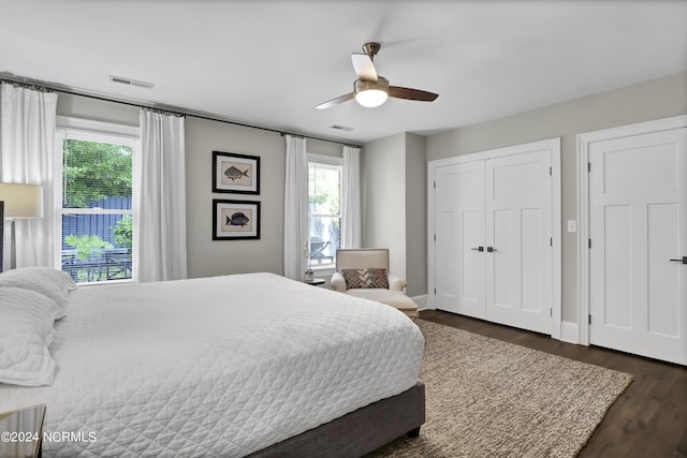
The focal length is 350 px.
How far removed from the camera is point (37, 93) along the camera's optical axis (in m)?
3.09

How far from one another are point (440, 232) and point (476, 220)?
580mm

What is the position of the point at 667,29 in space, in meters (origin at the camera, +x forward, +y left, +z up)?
(2.30, -2.14, 1.32)

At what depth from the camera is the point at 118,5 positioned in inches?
80.4

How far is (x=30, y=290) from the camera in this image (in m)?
1.76

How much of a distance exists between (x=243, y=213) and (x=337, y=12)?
2.83 meters

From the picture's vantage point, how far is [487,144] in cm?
439

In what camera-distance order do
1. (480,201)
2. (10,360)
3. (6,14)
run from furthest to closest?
(480,201) → (6,14) → (10,360)

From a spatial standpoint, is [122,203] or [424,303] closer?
[122,203]

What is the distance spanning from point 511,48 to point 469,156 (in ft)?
6.91

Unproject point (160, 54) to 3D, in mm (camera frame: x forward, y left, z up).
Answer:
(2621, 1383, 1322)

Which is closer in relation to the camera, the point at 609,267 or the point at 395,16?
the point at 395,16

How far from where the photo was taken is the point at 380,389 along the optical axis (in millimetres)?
1749

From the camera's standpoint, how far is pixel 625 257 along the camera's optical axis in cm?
332

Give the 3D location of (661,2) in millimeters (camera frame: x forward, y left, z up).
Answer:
(2014, -1847, 1315)

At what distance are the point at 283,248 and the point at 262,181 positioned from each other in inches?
36.7

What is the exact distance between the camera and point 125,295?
2.38m

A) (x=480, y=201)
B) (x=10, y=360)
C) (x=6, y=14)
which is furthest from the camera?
(x=480, y=201)

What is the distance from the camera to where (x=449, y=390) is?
255cm

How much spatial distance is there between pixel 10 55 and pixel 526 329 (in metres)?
5.49

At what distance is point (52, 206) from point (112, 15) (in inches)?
77.5

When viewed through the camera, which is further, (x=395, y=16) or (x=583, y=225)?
(x=583, y=225)

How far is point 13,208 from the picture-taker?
2627mm
